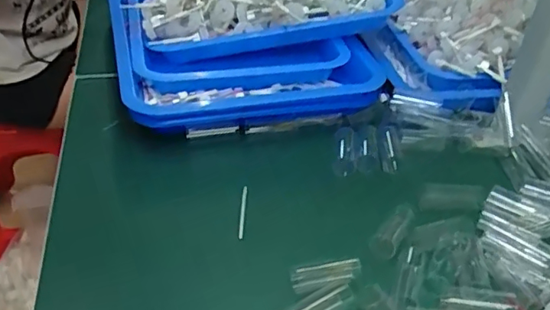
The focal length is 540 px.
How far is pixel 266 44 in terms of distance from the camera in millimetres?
578

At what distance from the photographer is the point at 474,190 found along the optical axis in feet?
1.545

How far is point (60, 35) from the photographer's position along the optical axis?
1058 mm

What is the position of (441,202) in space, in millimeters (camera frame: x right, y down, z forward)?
(141, 40, 459)

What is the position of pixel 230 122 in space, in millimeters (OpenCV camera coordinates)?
(-42, -31, 522)

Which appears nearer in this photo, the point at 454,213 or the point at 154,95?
the point at 454,213

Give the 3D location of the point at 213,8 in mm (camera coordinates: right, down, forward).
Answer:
(-65, -156, 587)

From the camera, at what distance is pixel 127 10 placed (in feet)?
1.988

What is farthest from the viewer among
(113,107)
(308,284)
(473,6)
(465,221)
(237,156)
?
(473,6)

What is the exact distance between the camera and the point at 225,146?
20.49 inches

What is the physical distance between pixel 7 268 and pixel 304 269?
0.924 m

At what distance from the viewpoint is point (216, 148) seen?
0.517m

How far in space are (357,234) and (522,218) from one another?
0.137 meters

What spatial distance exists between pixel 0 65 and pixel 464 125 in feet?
2.647

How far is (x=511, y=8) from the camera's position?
0.622 m

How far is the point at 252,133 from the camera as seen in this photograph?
0.533 metres

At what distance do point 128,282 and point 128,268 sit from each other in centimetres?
1.2

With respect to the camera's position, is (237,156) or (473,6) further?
(473,6)

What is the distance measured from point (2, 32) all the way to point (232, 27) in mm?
549

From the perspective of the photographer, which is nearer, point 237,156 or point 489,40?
point 237,156

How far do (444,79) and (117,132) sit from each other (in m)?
0.341

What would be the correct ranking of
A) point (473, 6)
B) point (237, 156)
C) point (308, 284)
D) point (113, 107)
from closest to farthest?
point (308, 284) < point (237, 156) < point (113, 107) < point (473, 6)

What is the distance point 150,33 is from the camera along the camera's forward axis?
0.586m
